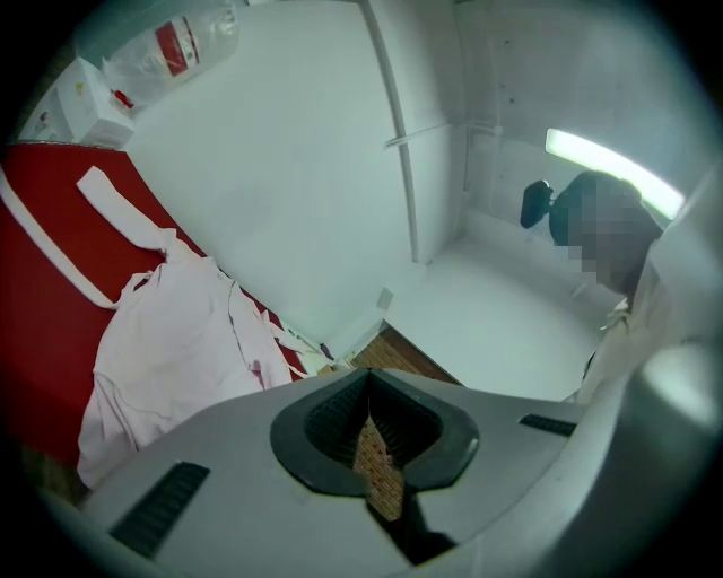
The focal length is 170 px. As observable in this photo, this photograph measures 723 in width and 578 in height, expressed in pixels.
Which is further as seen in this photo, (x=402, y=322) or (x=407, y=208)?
(x=402, y=322)

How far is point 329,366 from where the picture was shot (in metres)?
0.90

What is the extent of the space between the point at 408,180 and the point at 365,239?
0.58 meters

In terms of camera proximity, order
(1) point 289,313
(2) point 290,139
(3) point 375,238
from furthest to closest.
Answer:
(3) point 375,238 > (1) point 289,313 > (2) point 290,139

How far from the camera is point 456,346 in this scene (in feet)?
4.68

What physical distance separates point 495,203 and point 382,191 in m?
1.47

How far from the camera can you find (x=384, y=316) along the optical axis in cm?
178.0

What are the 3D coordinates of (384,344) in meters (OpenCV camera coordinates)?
(0.208, 0.631, 1.769)

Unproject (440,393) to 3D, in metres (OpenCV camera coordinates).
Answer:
(0.035, 0.051, 0.069)

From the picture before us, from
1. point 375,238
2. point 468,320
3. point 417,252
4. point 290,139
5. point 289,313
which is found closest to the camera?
point 290,139

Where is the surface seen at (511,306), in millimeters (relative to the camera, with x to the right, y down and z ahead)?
(1527, 213, 1463)

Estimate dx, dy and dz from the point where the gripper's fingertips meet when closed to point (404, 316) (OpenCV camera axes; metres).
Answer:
(0.403, 0.262, 1.613)

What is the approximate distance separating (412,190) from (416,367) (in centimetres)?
159.9

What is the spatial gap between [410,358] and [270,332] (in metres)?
1.37

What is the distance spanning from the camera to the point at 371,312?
70.90 inches

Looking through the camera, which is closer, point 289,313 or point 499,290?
point 289,313

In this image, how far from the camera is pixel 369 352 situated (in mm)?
1752

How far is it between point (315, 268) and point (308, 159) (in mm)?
645

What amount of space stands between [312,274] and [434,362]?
1295 mm

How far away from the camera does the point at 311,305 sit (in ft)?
4.05

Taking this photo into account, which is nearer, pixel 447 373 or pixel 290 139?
pixel 290 139

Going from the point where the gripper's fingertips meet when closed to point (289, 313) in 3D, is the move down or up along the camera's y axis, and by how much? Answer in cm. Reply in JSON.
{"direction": "down", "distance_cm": 13.7}

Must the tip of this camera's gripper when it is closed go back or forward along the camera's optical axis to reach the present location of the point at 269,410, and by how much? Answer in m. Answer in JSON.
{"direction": "back", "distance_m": 0.054}

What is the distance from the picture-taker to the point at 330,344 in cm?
163.0

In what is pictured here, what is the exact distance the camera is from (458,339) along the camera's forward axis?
1459mm

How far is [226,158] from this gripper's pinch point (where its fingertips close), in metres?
0.91

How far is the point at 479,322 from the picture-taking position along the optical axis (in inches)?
58.33
